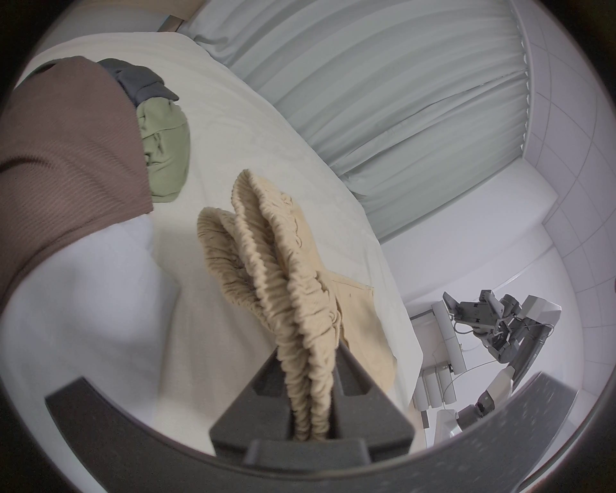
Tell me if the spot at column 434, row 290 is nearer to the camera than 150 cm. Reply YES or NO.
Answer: NO.
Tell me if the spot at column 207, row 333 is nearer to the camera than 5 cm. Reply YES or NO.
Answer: NO.
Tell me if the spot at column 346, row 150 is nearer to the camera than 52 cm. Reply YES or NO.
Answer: NO.
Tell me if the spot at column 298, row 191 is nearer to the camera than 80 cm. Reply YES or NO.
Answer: YES.
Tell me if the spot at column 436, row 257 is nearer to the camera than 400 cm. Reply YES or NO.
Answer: YES.
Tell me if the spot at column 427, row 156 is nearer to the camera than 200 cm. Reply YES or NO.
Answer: YES.
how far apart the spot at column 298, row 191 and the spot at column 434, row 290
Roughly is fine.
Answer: Somewhere around 243 cm.
